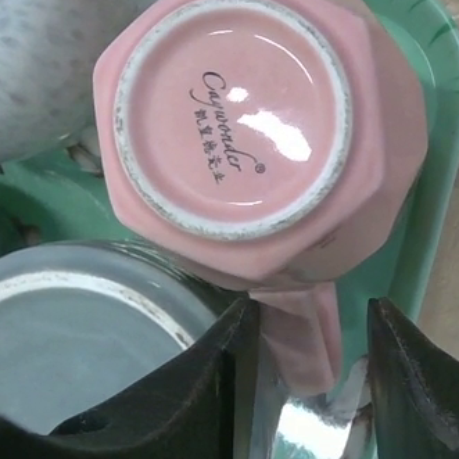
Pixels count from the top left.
Prompt: To get the mug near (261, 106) over to the green tray near (52, 194), would it have to go right or left in the image?
Response: left

Prompt: Versus the green tray near (52, 194), is the mug closer or farther in camera depth?
Response: closer

Prompt: width of the mug more than 4 cm? Yes or no?
Response: Yes

